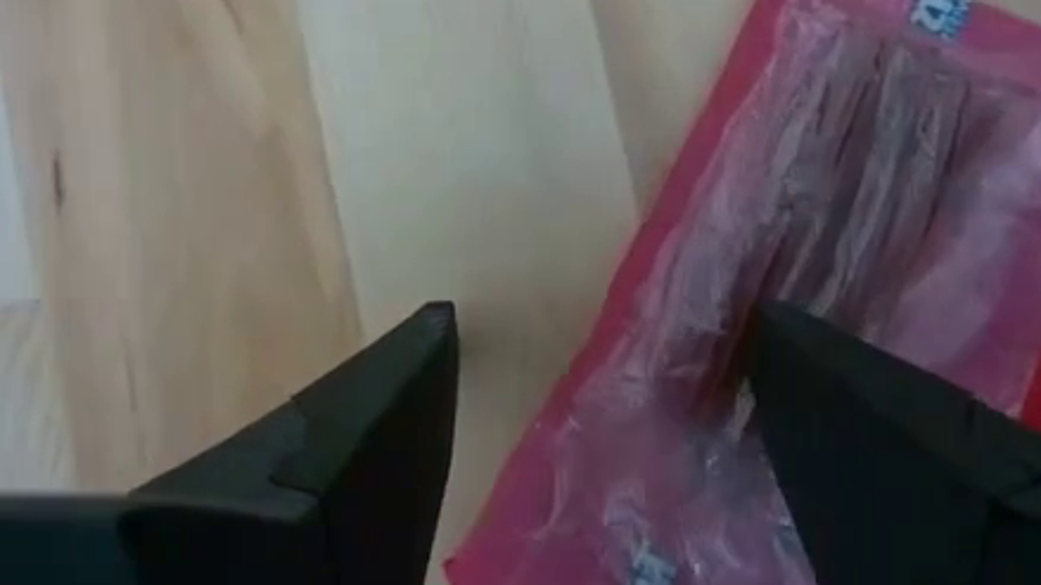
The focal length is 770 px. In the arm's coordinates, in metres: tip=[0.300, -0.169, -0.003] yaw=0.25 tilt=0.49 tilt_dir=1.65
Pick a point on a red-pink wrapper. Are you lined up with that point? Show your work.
Red-pink wrapper: pixel (842, 174)
Where the gripper would land: (606, 334)
Error right in the picture ≈ 0.036 m
Error up in the picture ≈ 0.024 m
Picture right, in the arm's axes = (cos(yaw), sin(yaw)) = (cos(0.25), sin(0.25)) = (0.969, 0.247)
Picture up, in the arm's axes = (-sin(yaw), cos(yaw)) = (-0.247, 0.969)
Move = error right × picture right + error up × picture up = 0.036 × (0.969, 0.247) + 0.024 × (-0.247, 0.969) = (0.029, 0.032) m
New position = tip + move = (0.300, -0.169) + (0.029, 0.032) = (0.329, -0.137) m
Length of the move = √(0.029² + 0.032²) = 0.043 m
Lined up (within 0.02 m)? 0.043 ≥ 0.02, so no
